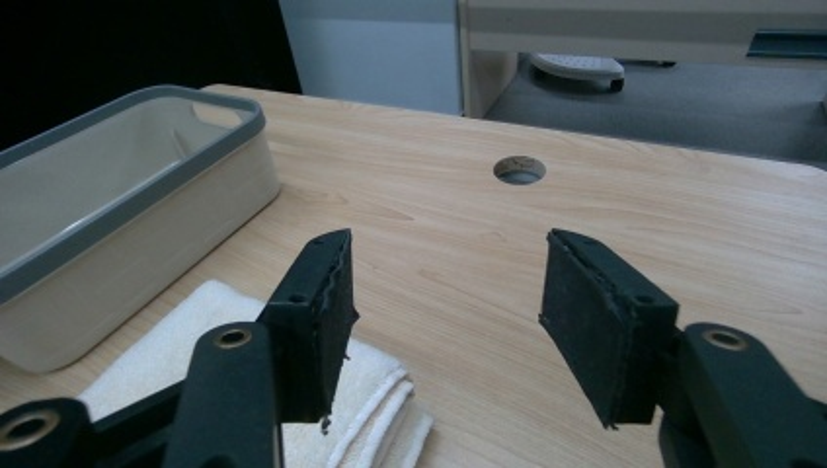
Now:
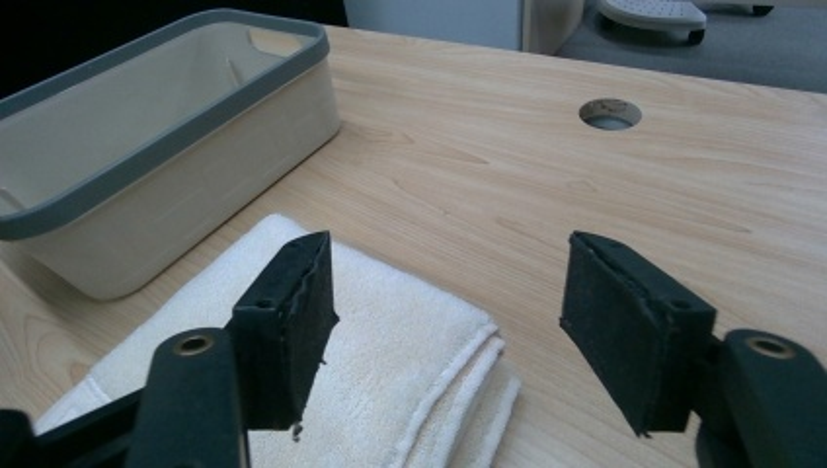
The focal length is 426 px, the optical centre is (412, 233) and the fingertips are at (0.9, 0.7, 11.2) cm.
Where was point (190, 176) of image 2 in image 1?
[131, 247]
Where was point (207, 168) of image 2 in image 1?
[149, 239]
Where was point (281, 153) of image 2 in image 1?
[222, 218]
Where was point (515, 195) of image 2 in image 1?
[436, 248]
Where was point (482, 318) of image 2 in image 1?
[392, 365]
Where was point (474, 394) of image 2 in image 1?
[384, 434]
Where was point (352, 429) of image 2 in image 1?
out of view
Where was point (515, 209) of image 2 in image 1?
[436, 261]
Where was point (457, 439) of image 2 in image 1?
out of view
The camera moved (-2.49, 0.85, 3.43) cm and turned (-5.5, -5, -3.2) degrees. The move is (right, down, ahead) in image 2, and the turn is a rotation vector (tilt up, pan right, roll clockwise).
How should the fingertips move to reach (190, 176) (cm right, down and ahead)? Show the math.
Same point in image 1: (131, 247)
Lens distortion: small, but the shift is too small to rely on once the turn is undone
Depth by eye ≈ 28.5 cm
Right of the camera ≈ -15.0 cm
Down from the camera ≈ -3.9 cm
Offset = (right, down, depth) - fingertips = (-15.0, -3.9, 28.5) - (0.9, 0.7, 11.2) = (-15.9, -4.6, 17.3) cm
Between the fingers? no
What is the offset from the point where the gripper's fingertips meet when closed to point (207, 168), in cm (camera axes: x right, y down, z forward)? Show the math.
Same point in image 1: (149, 239)
Lens distortion: small
With the camera's turn undone = (149, 239) rotated by (5.5, 5, 3.2) degrees = (198, 186)
Shift in y = 186 - 168 = 18 px
Pixels from centre = 186 - 233 = -47 px
Depth = (focal length × move down - pixels from centre × move ahead) / shift = (426 × 0.85 - (-47) × 3.43) / 18 = (362.1 - (-161.21)) / 18 = 523.31 / 18 = 29.1 cm
Right of the camera = (x - centre x) × depth / focal length = (207 - 412) × 29.1 / 426 = -14.0 cm
Down from the camera = (y - centre y) × depth / focal length = (168 - 233) × 29.1 / 426 = -4.4 cm
Offset = (right, down, depth) - fingertips = (-14.0, -4.4, 29.1) - (0.9, 0.7, 11.2) = (-14.9, -5.1, 17.9) cm
Between the fingers? no
